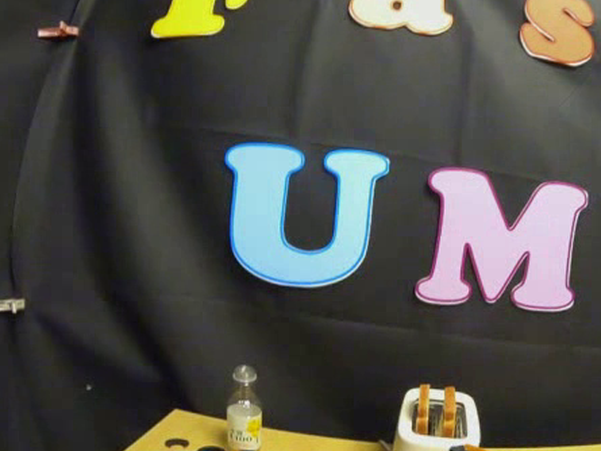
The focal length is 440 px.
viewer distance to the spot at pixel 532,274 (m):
0.75
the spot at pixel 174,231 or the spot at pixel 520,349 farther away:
spot at pixel 174,231
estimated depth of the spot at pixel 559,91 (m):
0.76
